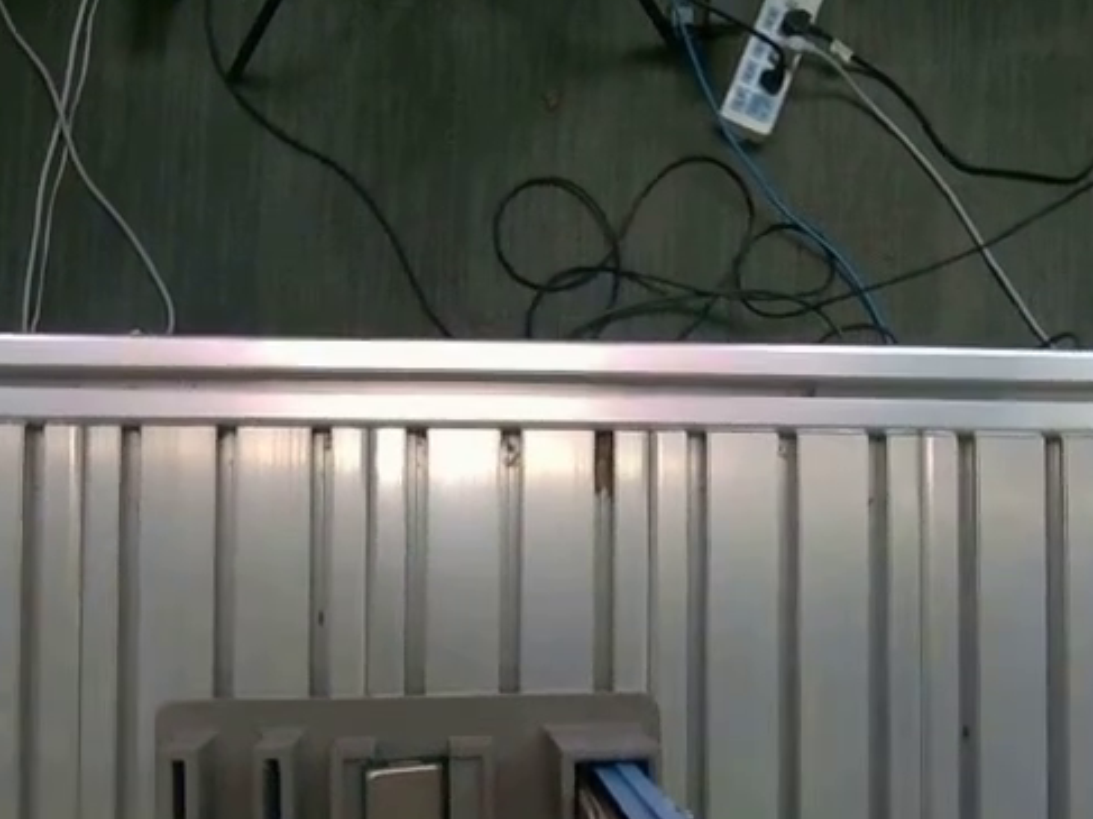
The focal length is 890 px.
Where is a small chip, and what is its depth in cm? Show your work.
Position in the image: (405, 806)
Endpoints: (364, 805), (443, 805)
Span in pixels = 443 - 364 = 79 px
Real span ≈ 3.2 cm
Distance from the camera = focal length * real span / span in pixels = 890 * 3.2 / 79 = 36.1 cm
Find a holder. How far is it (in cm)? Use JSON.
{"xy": [234, 734], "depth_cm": 36.2}
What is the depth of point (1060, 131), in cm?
127.5
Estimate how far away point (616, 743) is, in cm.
34.0
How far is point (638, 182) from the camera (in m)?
1.24
